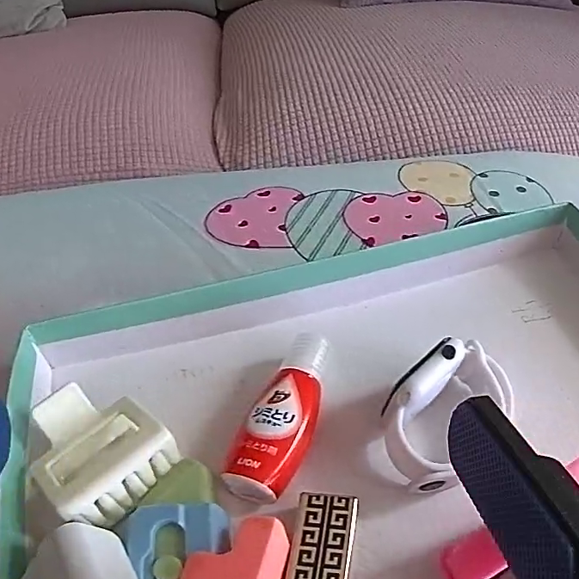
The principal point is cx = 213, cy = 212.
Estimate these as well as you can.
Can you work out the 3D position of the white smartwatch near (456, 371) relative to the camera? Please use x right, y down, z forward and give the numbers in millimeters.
[95, 52, 199]
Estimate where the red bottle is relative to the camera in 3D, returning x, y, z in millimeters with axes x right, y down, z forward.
[16, 74, 180]
